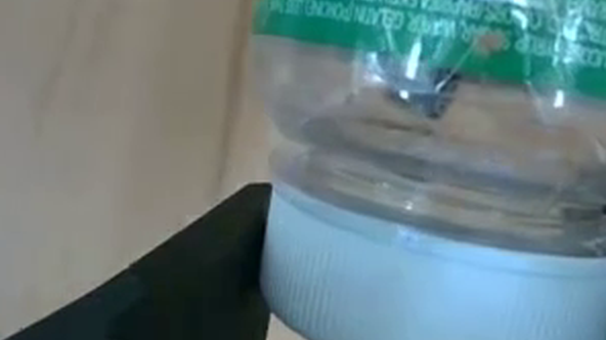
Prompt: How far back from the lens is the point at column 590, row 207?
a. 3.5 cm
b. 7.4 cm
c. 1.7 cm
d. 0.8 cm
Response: b.

